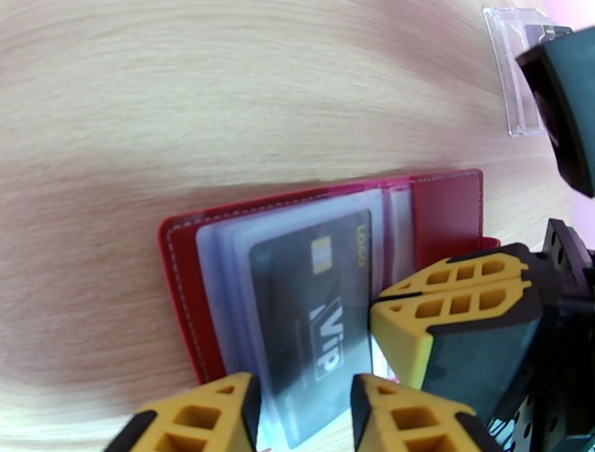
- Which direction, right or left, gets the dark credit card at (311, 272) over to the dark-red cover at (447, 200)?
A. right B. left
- A
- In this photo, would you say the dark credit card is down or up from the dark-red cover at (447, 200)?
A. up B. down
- B
